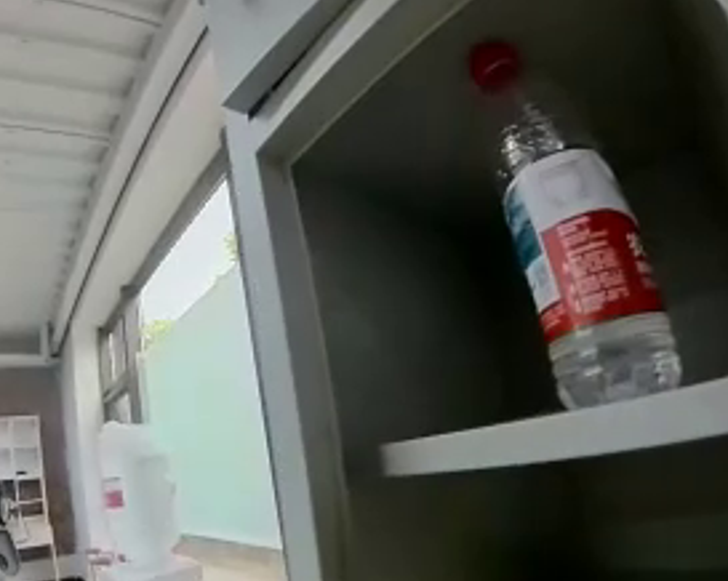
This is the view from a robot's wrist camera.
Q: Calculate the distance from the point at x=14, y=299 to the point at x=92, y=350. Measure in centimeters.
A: 87.2 centimeters.
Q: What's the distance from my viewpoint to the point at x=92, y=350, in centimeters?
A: 307.0 centimeters.
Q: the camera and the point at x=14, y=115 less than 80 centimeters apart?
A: No.
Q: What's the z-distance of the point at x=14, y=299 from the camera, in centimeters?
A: 275.7 centimeters.
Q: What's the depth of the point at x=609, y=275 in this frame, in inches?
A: 7.6 inches.
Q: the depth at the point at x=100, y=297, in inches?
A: 109.4 inches.
